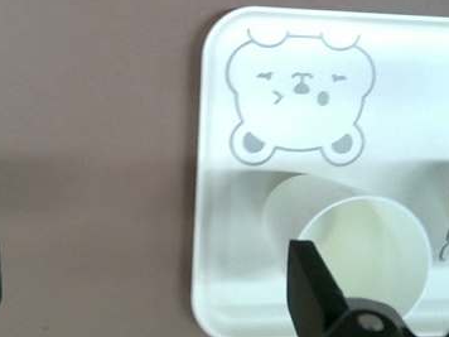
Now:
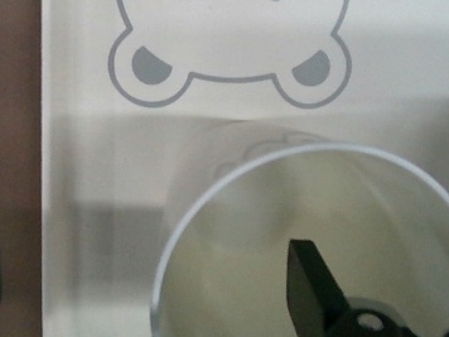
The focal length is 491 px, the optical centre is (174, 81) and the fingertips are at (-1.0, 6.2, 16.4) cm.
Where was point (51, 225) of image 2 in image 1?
[198, 232]
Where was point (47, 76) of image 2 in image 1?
[201, 149]
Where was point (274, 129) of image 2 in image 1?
[321, 179]
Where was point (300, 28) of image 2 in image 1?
[336, 120]
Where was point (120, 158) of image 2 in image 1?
[235, 194]
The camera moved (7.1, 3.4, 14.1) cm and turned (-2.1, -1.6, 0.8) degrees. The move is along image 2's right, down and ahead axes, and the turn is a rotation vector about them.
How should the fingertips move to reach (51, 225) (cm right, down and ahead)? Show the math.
Same point in image 1: (198, 232)
Lens distortion: small
With the camera's turn undone = (198, 232) rotated by (2.1, 1.6, -0.8) degrees = (213, 212)
Shift in x = 213 − 51 = 162 px
Pixels from centre = 213 − 174 = 39 px
Depth = (focal length × move right − pixels from centre × move ahead) / shift = (491 × 7.1 − 39 × 14.1) / 162 = (3486.1 − 549.9) / 162 = 2936.2 / 162 = 18.1 cm
Right of the camera = (x − centre x) × depth / focal length = (51 − 174) × 18.1 / 491 = -4.5 cm
Down from the camera = (y − centre y) × depth / focal length = (225 − 81) × 18.1 / 491 = 5.3 cm
Offset = (right, down, depth) − fingertips = (-4.5, 5.3, 18.1) − (-1.0, 6.2, 16.4) = (-3.5, -0.9, 1.7) cm
Is that point where the fingertips would close? no
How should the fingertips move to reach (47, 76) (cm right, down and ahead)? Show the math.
Same point in image 1: (201, 149)
Lens distortion: small
With the camera's turn undone = (201, 149) rotated by (2.1, 1.6, -0.8) degrees = (215, 130)
Shift in x = 215 − 47 = 168 px
Pixels from centre = 215 − 174 = 41 px
Depth = (focal length × move right − pixels from centre × move ahead) / shift = (491 × 7.1 − 41 × 14.1) / 168 = (3486.1 − 578.1) / 168 = 2908 / 168 = 17.3 cm
Right of the camera = (x − centre x) × depth / focal length = (47 − 174) × 17.3 / 491 = -4.5 cm
Down from the camera = (y − centre y) × depth / focal length = (76 − 81) × 17.3 / 491 = -0.2 cm
Offset = (right, down, depth) − fingertips = (-4.5, -0.2, 17.3) − (-1.0, 6.2, 16.4) = (-3.5, -6.4, 0.9) cm
Is that point where the fingertips would close? no
